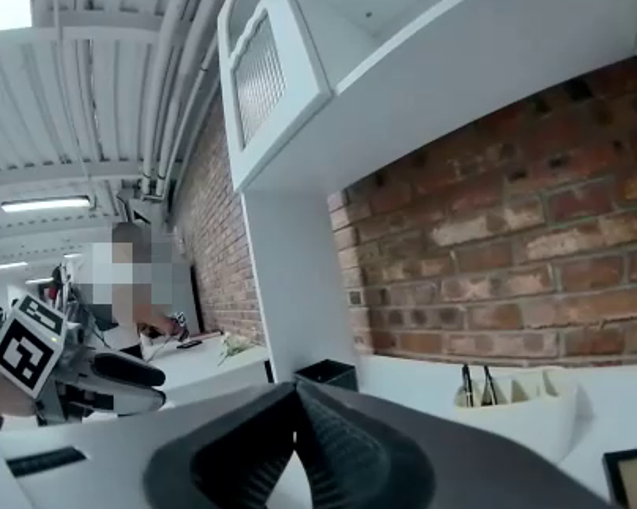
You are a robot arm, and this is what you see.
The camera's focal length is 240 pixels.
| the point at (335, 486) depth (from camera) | 7 centimetres. |
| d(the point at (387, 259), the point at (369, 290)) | 10 centimetres. |
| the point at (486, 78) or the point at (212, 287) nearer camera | The point at (486, 78). |
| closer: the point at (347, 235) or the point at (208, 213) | The point at (347, 235). |
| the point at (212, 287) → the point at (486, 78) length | 199 centimetres. |
